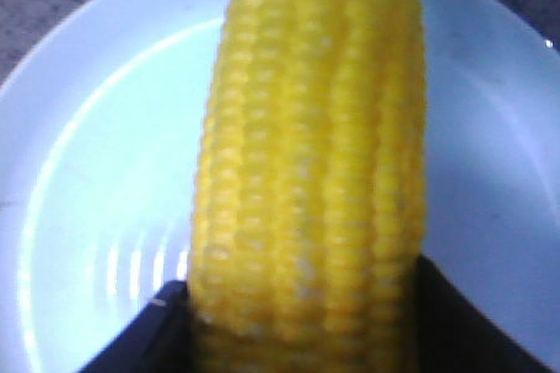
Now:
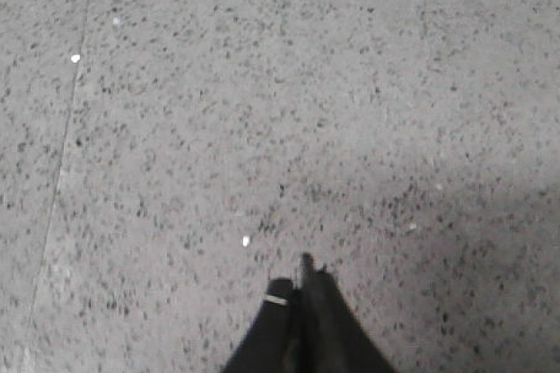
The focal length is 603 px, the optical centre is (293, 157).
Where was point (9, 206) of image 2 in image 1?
out of view
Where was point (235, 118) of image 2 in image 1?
out of view
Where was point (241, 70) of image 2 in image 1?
out of view
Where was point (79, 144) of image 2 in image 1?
out of view
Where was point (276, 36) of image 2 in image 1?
out of view
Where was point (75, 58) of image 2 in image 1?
out of view
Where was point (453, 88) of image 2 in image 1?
out of view
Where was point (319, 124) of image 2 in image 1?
out of view
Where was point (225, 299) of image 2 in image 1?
out of view
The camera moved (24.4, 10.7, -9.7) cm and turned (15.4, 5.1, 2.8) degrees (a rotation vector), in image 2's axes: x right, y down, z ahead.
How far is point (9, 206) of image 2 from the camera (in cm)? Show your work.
Match in image 1: out of view, so can't triangulate
Depth by eye ≈ 23.7 cm
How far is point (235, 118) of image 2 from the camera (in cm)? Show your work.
Match in image 1: out of view, so can't triangulate
Depth by eye ≈ 24.4 cm
